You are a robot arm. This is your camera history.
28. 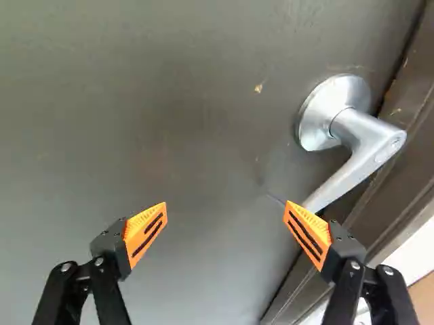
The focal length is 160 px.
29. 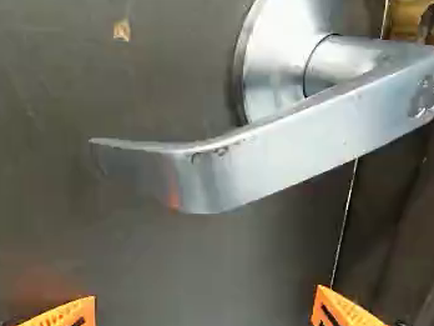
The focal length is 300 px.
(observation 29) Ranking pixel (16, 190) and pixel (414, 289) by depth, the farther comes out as pixel (414, 289).
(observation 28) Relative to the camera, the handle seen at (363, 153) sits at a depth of 13 centimetres.
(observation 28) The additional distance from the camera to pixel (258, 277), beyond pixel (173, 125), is 24 centimetres.
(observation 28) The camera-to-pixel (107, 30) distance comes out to 10 centimetres.
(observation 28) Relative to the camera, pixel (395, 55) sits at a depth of 15 centimetres.
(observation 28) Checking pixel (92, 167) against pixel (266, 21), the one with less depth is pixel (266, 21).
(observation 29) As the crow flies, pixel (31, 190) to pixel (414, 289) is 26 centimetres.
